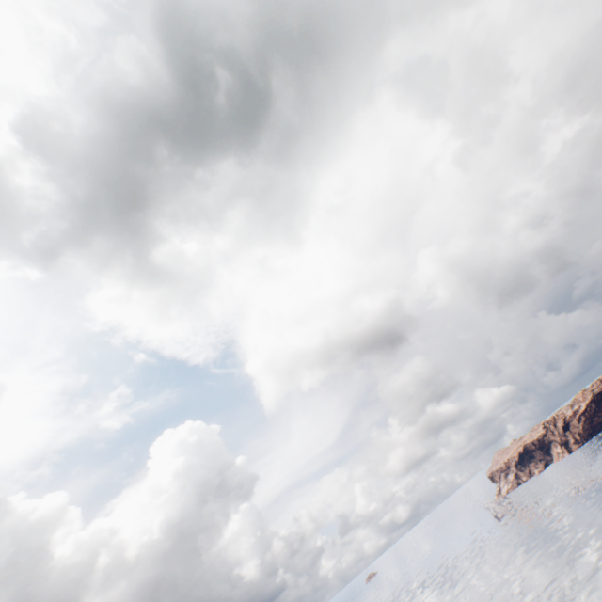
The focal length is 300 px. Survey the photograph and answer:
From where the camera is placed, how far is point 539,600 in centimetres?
6253

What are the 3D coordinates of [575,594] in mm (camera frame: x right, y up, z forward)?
(51098, -54779, 56094)

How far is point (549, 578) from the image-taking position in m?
66.4

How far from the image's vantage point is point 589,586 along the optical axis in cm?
5528

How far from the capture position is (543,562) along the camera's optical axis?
7444 centimetres

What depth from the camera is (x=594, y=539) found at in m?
67.0

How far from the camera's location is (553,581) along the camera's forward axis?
64.6 m

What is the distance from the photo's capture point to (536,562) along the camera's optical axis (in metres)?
77.2

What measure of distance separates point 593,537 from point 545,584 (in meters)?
15.5

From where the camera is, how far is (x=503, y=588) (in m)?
77.9

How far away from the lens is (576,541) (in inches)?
2832

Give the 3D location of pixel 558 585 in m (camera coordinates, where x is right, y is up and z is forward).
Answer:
(53.23, -58.88, 62.28)

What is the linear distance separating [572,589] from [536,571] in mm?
18914

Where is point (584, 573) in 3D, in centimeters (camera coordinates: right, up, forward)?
(5612, -5389, 5956)
